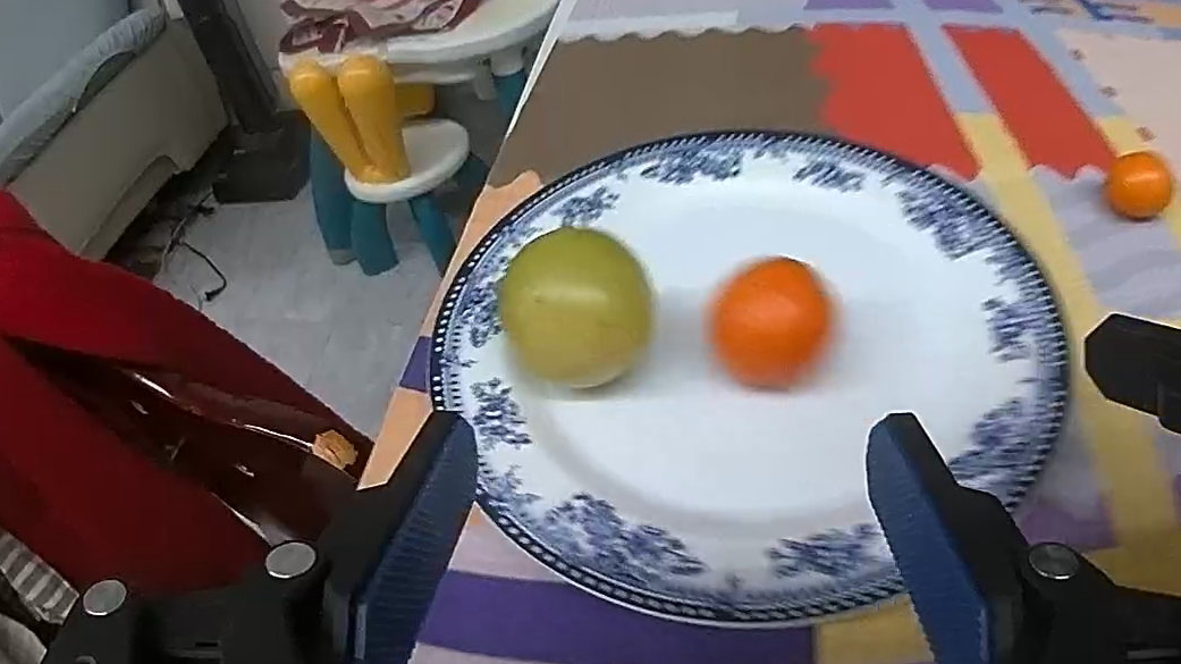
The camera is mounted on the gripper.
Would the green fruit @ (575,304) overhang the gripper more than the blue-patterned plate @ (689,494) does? No.
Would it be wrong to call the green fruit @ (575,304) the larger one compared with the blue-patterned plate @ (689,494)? Yes.
